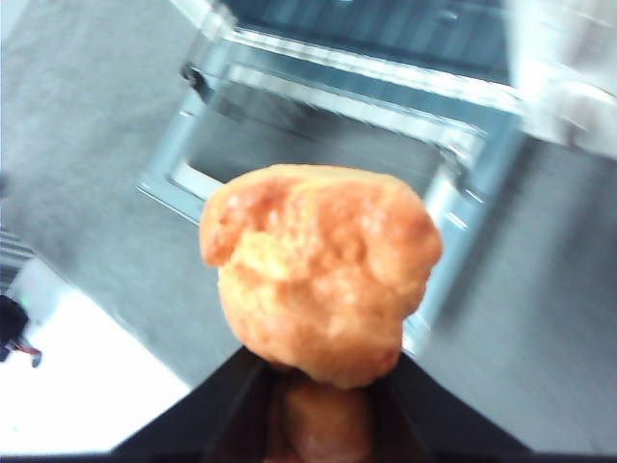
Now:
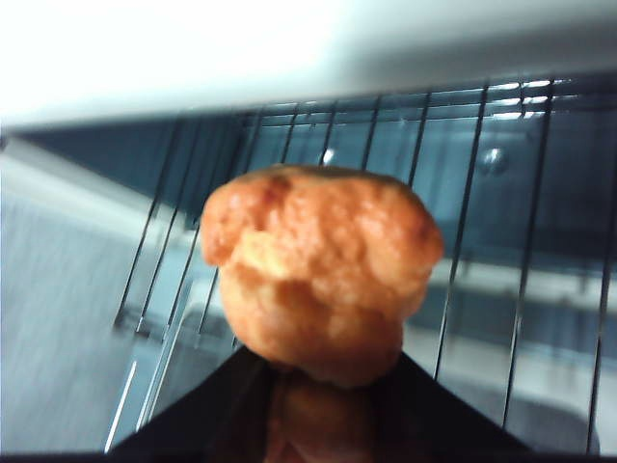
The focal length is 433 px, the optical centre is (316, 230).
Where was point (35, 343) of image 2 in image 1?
[93, 108]
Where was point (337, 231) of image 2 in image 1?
moved
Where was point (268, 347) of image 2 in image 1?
moved
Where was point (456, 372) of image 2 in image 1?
[390, 149]
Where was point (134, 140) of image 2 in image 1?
out of view
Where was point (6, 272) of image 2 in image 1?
[68, 54]
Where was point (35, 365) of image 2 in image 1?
[91, 123]
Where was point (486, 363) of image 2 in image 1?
[409, 145]
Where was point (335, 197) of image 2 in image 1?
moved
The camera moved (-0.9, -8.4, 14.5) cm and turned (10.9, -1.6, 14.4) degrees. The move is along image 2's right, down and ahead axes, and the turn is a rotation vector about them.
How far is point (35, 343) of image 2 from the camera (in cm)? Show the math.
Same point in image 1: (93, 108)
Lens distortion: small
With the camera's turn undone = (93, 108) rotated by (-10.9, 1.6, -14.4) degrees = (100, 249)
Disparity in y = 249 − 343 = -94 px
Pixels from centre = 249 − 230 = 19 px
Depth = (focal length × move down − pixels from centre × move ahead) ÷ disparity = (433 × (-8.4) − 19 × 14.5) ÷ (-94) = (-3637.2 − 275.5) ÷ (-94) = -3912.7 ÷ (-94) = 41.6 cm
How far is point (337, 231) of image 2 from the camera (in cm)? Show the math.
Same point in image 1: it moved, so can't triangulate
Estimated depth ≈ 8.2 cm
